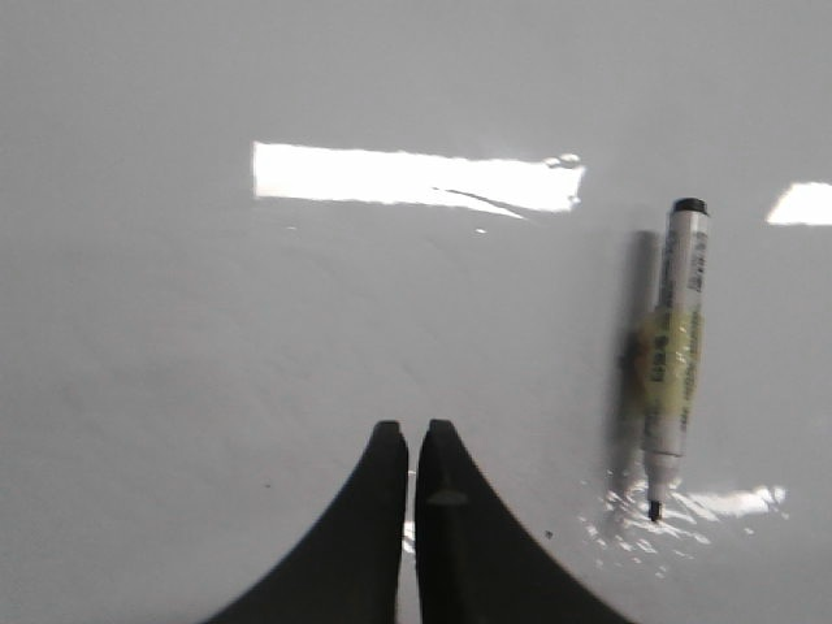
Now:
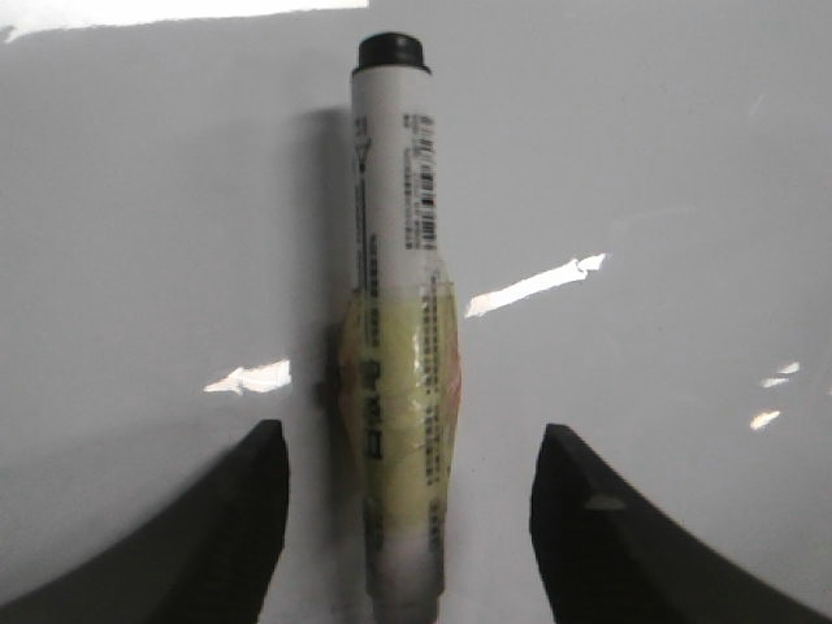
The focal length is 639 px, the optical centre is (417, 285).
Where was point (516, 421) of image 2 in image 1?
[724, 411]
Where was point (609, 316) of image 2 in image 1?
[788, 373]
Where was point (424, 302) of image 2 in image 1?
[693, 314]
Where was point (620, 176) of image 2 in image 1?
[803, 295]
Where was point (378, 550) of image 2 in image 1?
[655, 423]
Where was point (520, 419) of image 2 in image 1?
[727, 410]
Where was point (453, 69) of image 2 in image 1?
[713, 219]
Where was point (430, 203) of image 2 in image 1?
[701, 271]
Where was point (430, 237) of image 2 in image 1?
[699, 286]
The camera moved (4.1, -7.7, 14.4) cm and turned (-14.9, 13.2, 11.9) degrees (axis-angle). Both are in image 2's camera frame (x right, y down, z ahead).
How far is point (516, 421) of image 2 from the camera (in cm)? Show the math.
In image 1: (724, 411)
Lens distortion: small
With the camera's turn undone = (724, 411) rotated by (14.9, -13.2, -11.9) degrees = (558, 195)
Disparity in y = 195 - 421 = -226 px
Pixels from centre = 195 - 285 = -90 px
Depth = (focal length · move down - pixels from centre · move ahead) / disparity = (639 · (-7.7) - (-90) · 14.4) / (-226) = (-4920.3 - (-1296)) / (-226) = -3624.3 / (-226) = 16.0 cm
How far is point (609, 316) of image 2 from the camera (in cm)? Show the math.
In image 1: (788, 373)
Lens distortion: small
With the camera's turn undone = (788, 373) rotated by (14.9, -13.2, -11.9) degrees = (608, 148)
Disparity in y = 148 - 316 = -168 px
Pixels from centre = 148 - 285 = -137 px
Depth = (focal length · move down - pixels from centre · move ahead) / disparity = (639 · (-7.7) - (-137) · 14.4) / (-168) = (-4920.3 - (-1972.8)) / (-168) = -2947.5 / (-168) = 17.5 cm
